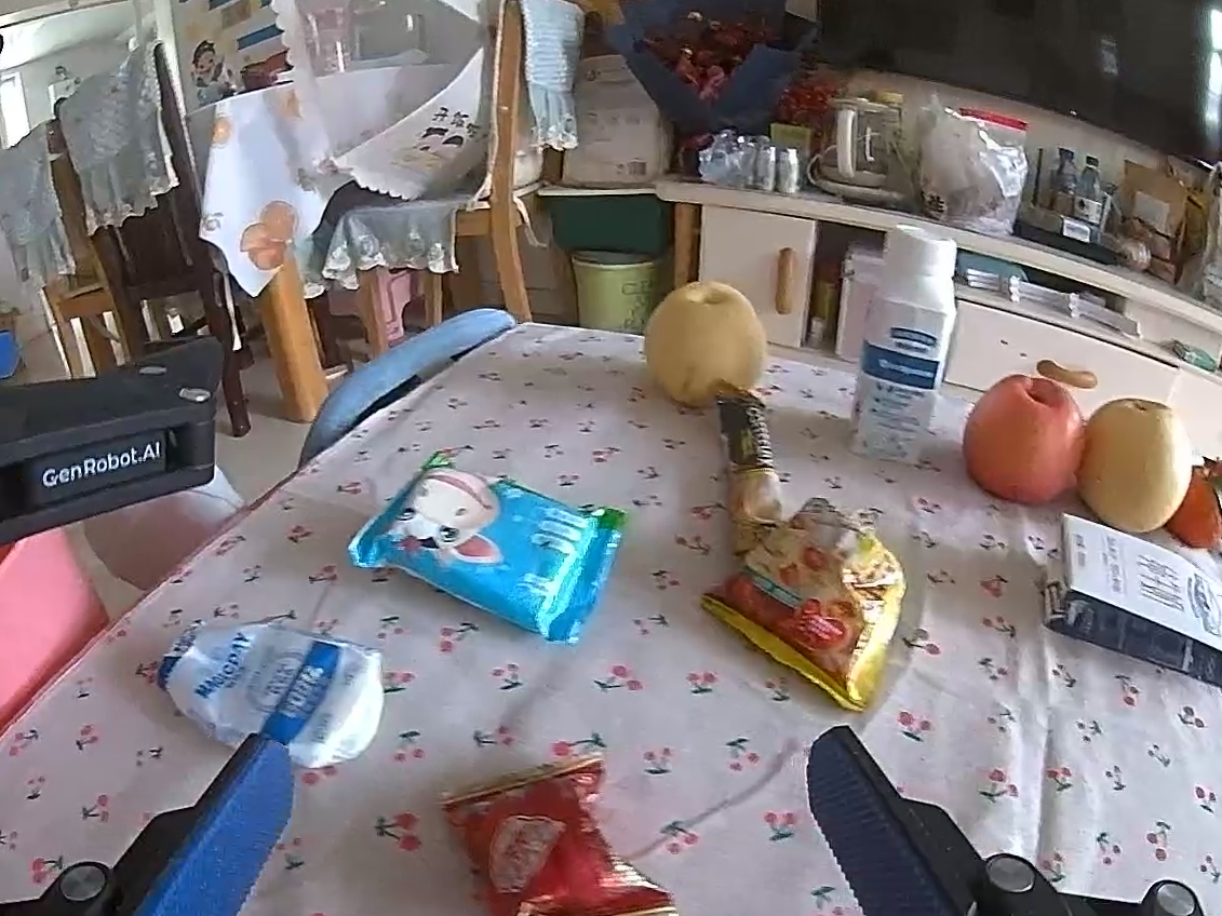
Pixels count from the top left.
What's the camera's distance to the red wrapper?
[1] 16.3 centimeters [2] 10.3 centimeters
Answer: [1]
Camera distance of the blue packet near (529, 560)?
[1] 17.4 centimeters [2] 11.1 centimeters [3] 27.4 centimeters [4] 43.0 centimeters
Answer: [3]
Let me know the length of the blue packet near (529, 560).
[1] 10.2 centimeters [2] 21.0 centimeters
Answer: [1]
